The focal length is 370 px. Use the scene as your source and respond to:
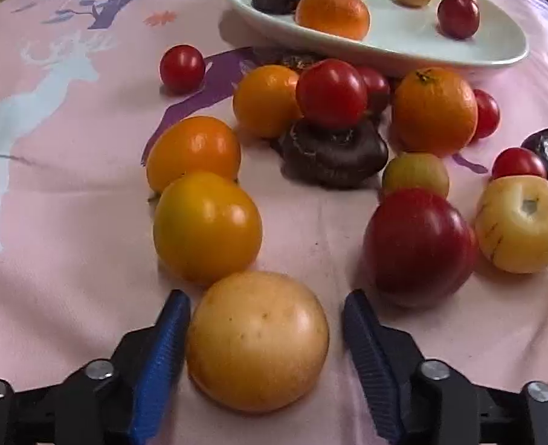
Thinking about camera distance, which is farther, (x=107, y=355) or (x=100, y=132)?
(x=100, y=132)

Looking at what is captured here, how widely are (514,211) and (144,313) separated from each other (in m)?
0.142

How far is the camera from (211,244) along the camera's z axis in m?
0.114

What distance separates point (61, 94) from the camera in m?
0.212

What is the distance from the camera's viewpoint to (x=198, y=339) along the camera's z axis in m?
0.098

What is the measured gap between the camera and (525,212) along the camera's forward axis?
119 millimetres

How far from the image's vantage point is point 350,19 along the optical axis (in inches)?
7.67

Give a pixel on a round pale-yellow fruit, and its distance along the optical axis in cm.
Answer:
[258,342], 9.4 cm

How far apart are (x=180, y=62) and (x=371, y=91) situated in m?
0.110

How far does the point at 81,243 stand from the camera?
0.142 metres

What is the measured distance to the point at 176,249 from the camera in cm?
11.4

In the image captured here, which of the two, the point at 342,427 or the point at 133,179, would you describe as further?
the point at 133,179

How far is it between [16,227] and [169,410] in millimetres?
110

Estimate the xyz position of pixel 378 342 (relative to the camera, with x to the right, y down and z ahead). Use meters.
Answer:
(0.027, 0.031, 0.092)

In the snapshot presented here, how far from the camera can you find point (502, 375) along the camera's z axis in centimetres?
10.7

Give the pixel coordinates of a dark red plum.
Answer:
[418, 245]

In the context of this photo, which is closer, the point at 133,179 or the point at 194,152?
the point at 194,152

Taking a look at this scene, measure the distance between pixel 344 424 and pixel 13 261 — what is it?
0.143m

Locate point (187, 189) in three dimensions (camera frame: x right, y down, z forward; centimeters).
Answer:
(-2.8, -1.0, 11.7)
